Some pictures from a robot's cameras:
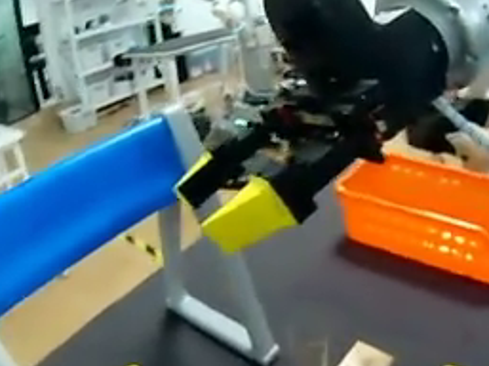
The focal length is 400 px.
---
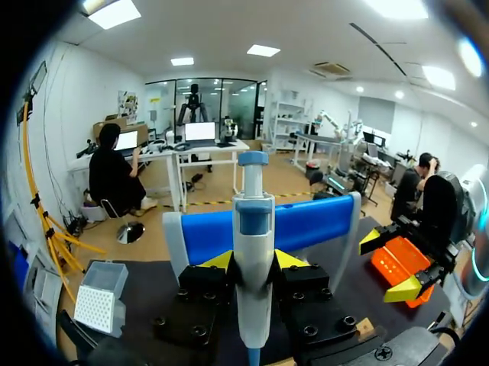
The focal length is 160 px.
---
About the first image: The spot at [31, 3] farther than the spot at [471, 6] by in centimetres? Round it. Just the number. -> 440
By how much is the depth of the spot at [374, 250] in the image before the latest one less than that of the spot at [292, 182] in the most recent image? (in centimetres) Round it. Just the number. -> 223
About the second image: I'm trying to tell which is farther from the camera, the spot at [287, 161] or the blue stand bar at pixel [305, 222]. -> spot at [287, 161]
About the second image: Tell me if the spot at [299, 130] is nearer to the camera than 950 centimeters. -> yes
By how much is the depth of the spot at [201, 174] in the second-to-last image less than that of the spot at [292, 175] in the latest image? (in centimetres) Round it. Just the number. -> 278
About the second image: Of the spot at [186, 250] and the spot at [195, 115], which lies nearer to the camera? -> spot at [186, 250]
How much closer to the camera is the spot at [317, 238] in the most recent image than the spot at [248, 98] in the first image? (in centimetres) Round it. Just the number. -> 270
